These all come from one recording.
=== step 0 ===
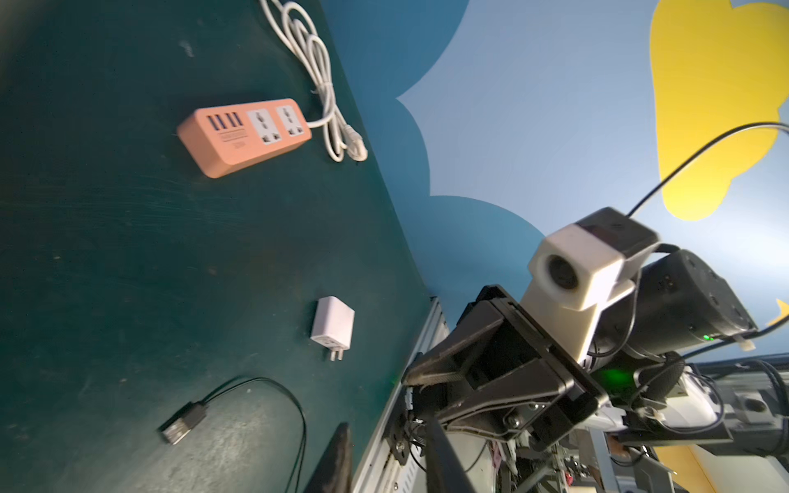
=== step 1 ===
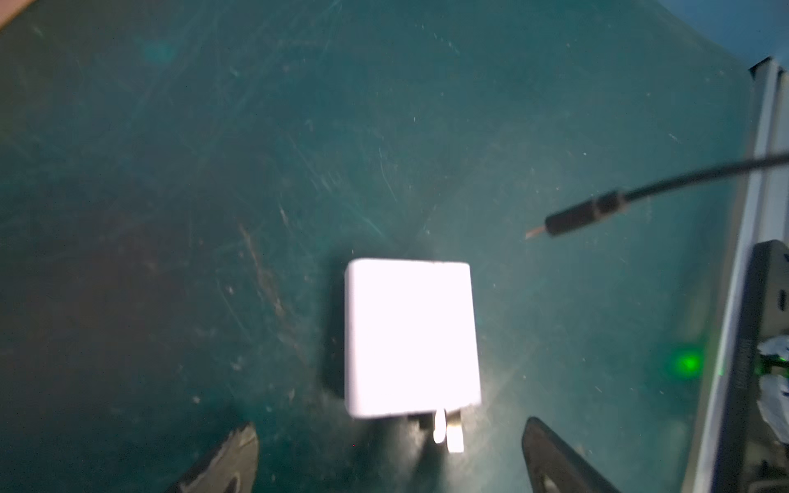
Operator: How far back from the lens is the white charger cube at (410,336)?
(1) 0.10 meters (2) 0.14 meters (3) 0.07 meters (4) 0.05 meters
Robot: 1
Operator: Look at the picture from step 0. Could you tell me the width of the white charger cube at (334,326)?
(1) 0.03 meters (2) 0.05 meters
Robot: 2
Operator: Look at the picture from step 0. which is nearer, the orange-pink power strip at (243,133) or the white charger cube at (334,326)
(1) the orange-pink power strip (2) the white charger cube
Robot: 1
